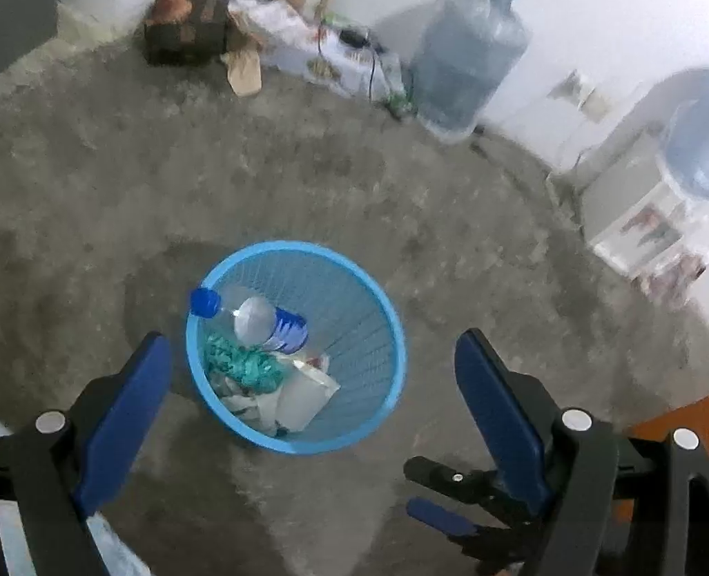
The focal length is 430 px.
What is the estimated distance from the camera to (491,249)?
0.980 m

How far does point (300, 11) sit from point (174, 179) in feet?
2.161

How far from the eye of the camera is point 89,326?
0.546 meters

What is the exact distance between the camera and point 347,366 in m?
0.583

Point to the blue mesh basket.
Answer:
[384,332]

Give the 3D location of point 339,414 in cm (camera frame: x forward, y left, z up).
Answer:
(52.1, 1.7, -16.1)

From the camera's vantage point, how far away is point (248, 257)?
47.7 cm

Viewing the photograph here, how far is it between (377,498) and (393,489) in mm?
32

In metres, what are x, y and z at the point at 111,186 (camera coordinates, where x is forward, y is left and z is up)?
(0.656, 0.435, 0.173)

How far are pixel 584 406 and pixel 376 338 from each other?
0.676 metres

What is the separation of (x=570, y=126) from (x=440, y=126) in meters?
0.479

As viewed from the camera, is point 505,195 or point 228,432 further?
point 505,195

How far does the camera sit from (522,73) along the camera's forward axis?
110.7cm

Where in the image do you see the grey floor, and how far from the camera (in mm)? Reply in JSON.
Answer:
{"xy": [106, 175], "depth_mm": 660}

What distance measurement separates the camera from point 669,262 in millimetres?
1181

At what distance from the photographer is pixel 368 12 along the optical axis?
109.7 centimetres

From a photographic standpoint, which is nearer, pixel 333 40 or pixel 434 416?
pixel 434 416

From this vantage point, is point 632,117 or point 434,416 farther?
point 632,117

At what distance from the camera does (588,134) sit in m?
1.177
